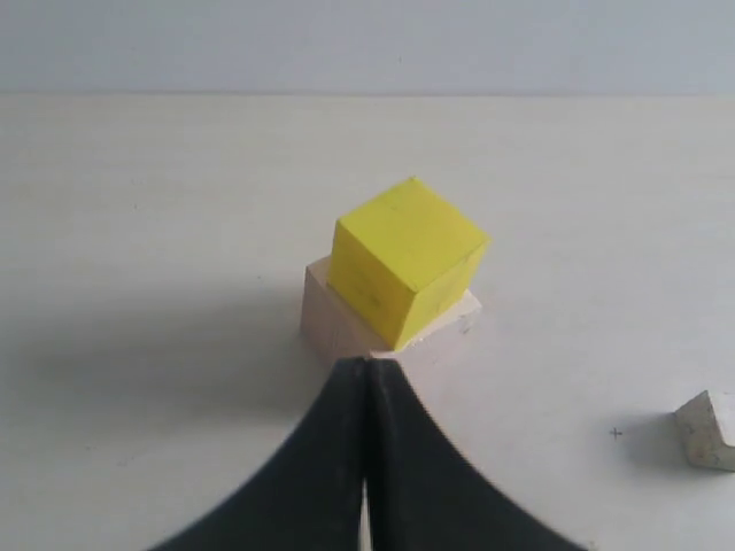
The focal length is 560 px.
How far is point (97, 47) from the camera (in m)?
0.509
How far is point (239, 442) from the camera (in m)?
0.352
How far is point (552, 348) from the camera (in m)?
0.432
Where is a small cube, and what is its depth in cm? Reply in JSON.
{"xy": [711, 428], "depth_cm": 37.4}
